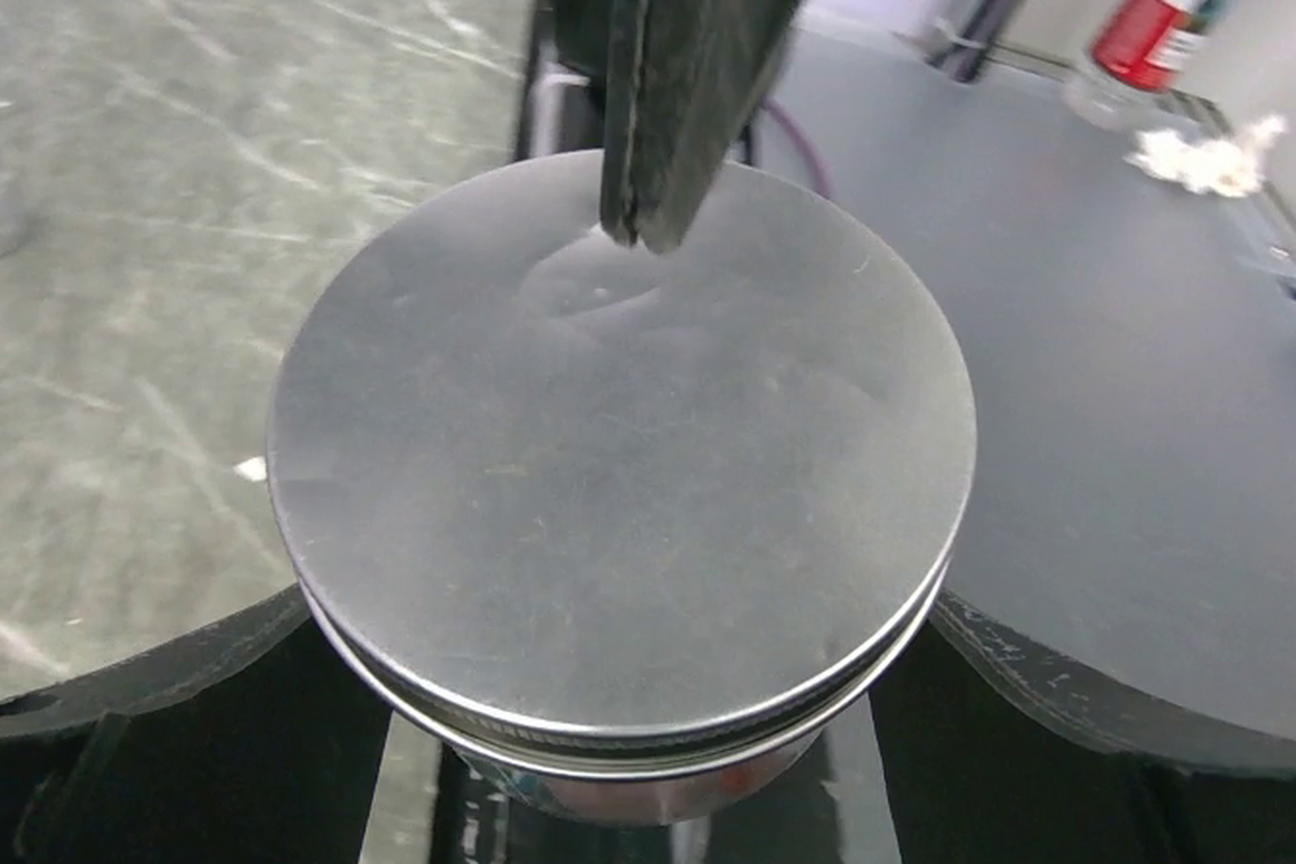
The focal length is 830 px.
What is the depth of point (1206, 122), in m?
0.70
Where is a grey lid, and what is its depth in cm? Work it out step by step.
Pixel: (622, 451)
Edge pixels: (274, 416), (970, 482)
Size in the image = √((970 - 274)² + (482 - 416)²) = 699 px
True size ≈ 7.8 cm
Distance from the camera = focal length · true size / size in the image = 830 · 7.8 / 699 = 9.3 cm
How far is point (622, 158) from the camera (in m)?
0.06
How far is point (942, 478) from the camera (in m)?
0.09
